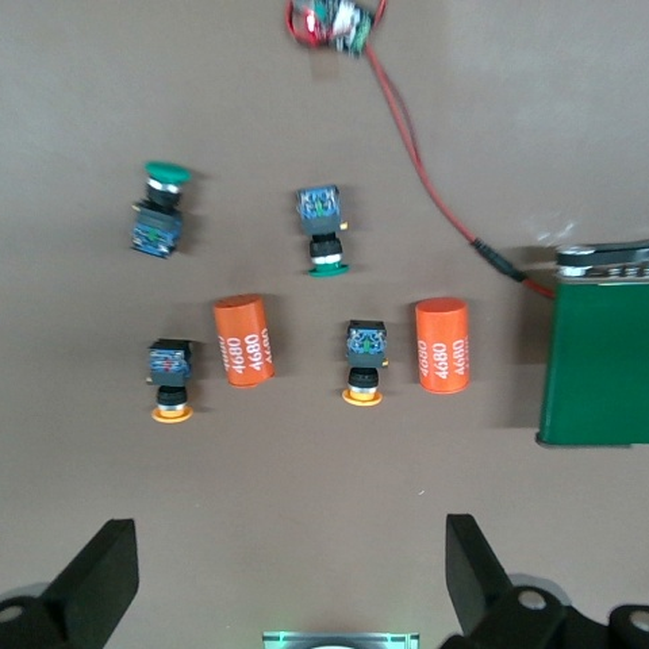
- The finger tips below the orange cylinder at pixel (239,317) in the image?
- Yes
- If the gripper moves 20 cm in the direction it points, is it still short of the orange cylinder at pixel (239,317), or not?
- Yes
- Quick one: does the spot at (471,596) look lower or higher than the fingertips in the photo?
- Lower
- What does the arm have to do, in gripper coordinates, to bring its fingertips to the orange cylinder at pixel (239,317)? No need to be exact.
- 7 cm left; 5 cm up; 31 cm forward
